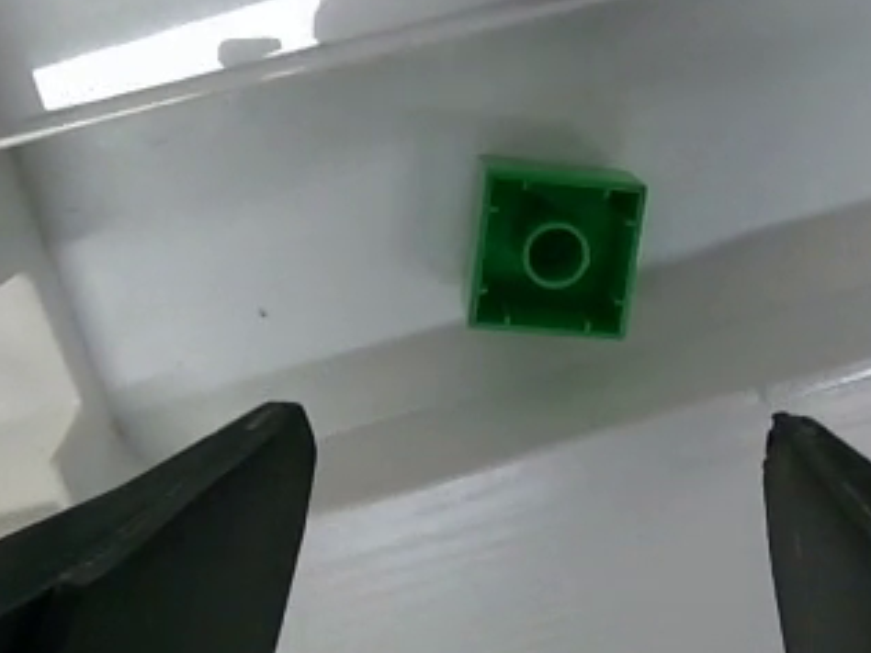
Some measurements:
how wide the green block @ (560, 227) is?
About 3.2 cm across.

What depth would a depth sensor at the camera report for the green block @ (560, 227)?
That's 21.2 cm.

